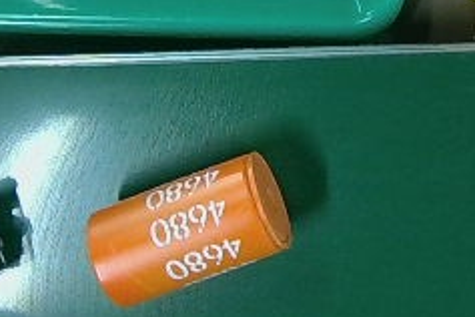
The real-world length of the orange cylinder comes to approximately 0.088 meters.
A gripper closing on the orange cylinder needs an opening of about 0.044 meters.
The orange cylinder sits 0.407 meters from the camera.
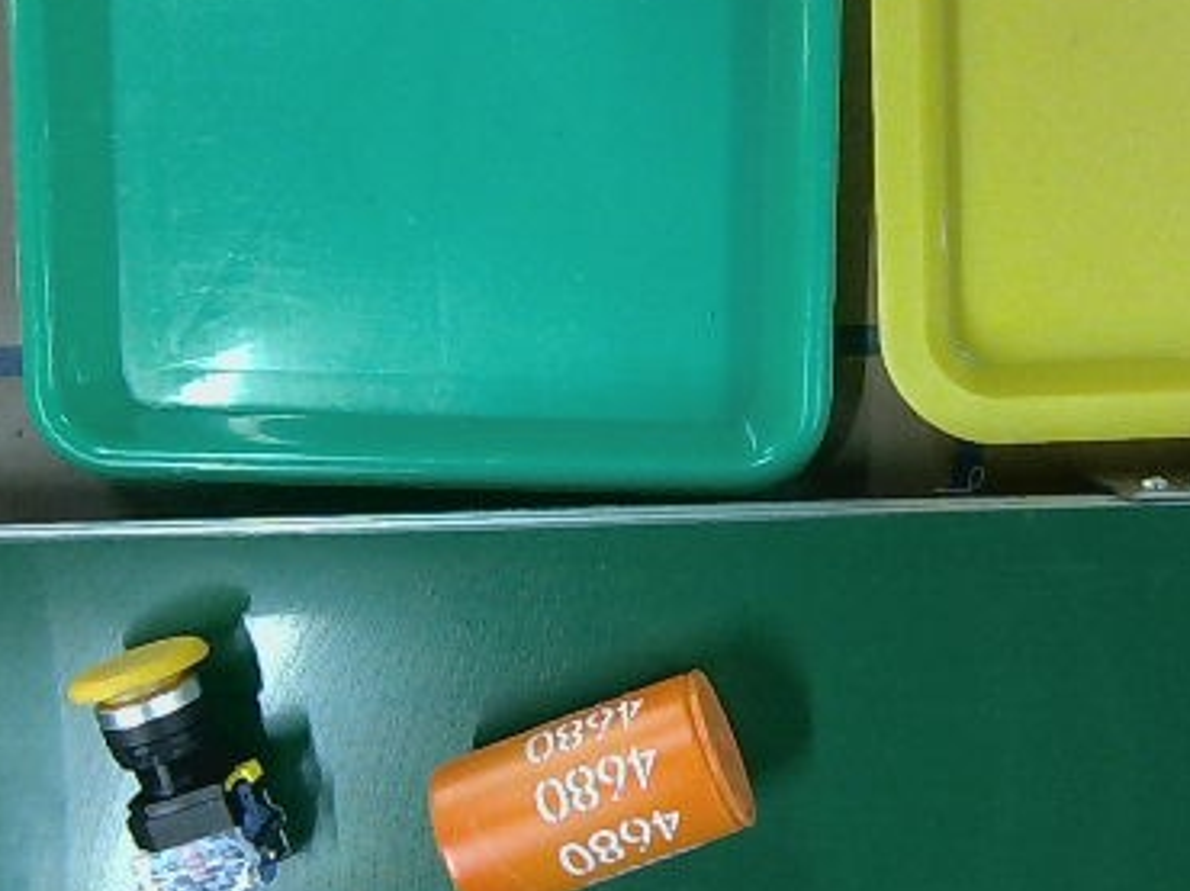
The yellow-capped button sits 0.418 meters from the camera.
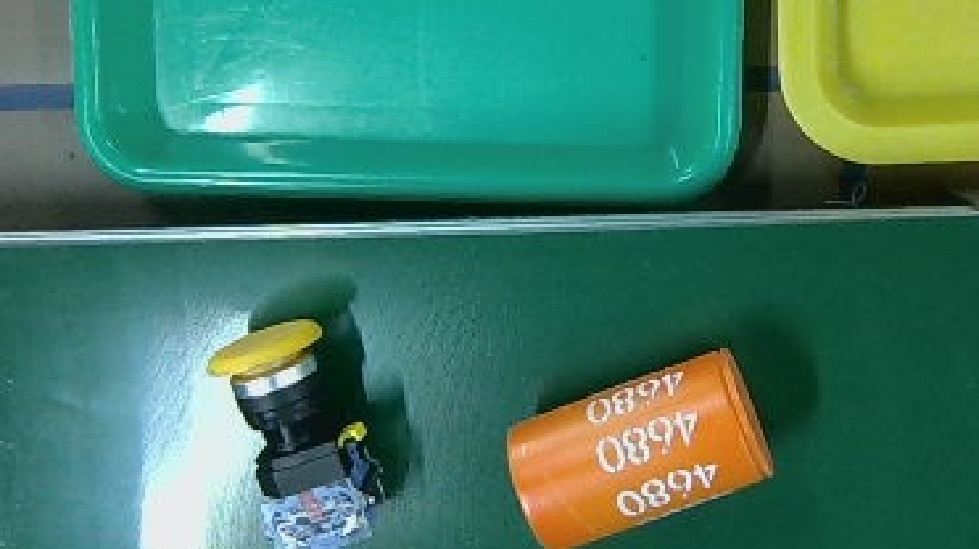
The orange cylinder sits 0.406 meters from the camera.
